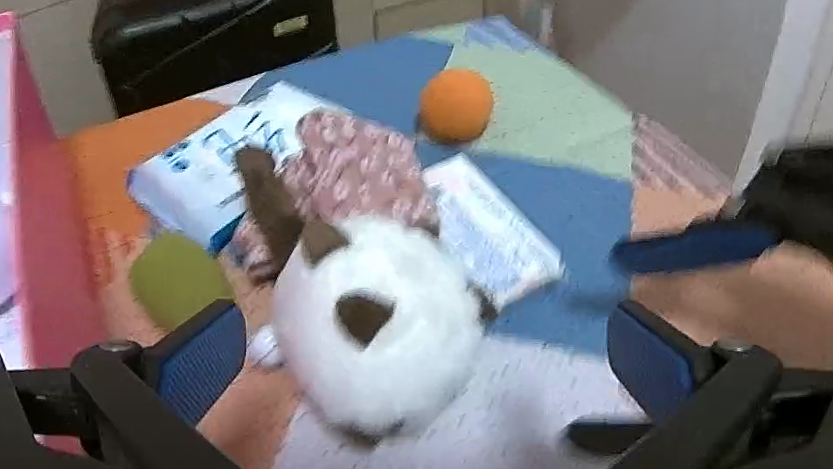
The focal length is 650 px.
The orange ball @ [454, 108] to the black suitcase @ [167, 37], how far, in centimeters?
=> approx 61 centimeters
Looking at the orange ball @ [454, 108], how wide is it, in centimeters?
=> Something like 4 centimeters.
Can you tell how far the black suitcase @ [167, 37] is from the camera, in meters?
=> Close to 0.82 meters.
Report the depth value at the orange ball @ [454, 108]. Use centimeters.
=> Approximately 35 centimeters.
